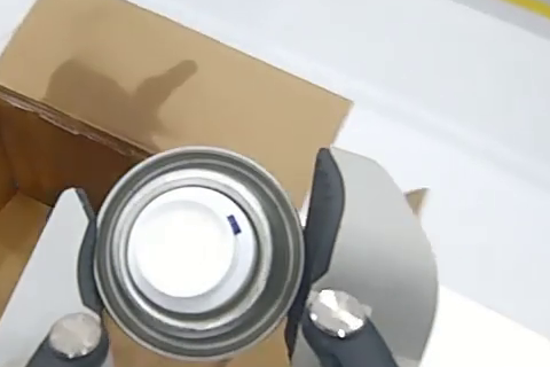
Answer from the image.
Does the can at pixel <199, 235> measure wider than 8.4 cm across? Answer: no
